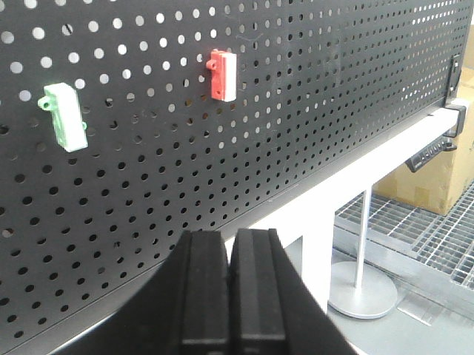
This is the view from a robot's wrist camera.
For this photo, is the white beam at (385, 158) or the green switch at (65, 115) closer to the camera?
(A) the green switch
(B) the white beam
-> A
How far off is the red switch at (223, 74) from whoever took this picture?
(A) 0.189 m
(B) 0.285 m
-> B
